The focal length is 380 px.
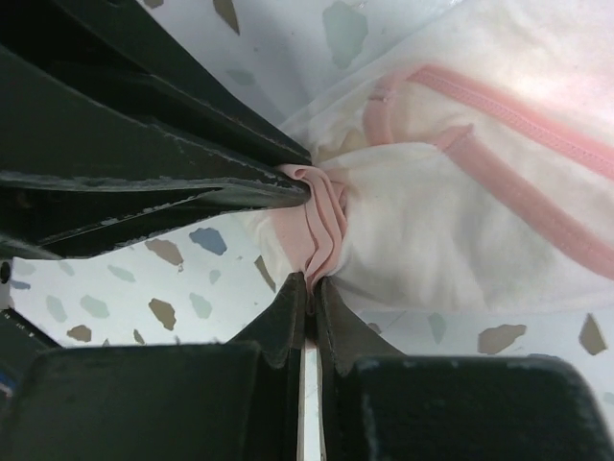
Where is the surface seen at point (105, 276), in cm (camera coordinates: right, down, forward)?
(-11.3, 2.1, 20.1)

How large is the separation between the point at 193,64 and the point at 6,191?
0.05 m

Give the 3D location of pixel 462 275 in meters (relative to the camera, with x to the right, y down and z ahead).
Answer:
(0.056, 0.015, 0.141)

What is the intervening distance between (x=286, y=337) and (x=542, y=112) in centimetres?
10.4

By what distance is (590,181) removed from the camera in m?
0.12

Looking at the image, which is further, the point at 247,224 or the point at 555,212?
the point at 247,224

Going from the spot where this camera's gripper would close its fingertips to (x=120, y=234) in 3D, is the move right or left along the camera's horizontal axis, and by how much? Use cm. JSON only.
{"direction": "left", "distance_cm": 5.4}

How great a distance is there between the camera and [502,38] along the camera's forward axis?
11.3 cm

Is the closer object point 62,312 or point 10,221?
point 10,221

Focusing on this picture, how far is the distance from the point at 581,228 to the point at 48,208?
6.22 inches

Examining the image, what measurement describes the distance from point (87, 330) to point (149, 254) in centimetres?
8.0

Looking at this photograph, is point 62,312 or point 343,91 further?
point 62,312

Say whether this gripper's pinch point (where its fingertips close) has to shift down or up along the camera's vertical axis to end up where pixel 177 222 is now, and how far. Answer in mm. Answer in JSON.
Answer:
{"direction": "up", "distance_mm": 22}

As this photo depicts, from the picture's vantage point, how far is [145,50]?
79 millimetres

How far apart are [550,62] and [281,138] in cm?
8.4

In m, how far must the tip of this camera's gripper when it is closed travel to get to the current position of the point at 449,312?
0.06

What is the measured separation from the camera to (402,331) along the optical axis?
16.4 centimetres

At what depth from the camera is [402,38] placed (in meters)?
0.12

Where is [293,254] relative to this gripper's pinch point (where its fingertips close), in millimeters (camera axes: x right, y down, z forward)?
(-7, -11, -3)

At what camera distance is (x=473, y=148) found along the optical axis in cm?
12.6

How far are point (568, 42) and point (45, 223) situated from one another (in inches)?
5.96

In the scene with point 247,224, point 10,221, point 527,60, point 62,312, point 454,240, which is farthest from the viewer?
point 62,312

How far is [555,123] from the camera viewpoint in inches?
4.60

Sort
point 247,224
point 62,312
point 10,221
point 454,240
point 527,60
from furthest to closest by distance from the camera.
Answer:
point 62,312 > point 247,224 > point 454,240 > point 527,60 > point 10,221

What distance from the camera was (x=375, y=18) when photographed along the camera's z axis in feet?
0.40

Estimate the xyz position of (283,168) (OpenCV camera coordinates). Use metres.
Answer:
(-0.010, -0.022, 0.123)

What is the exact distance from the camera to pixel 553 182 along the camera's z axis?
0.404ft
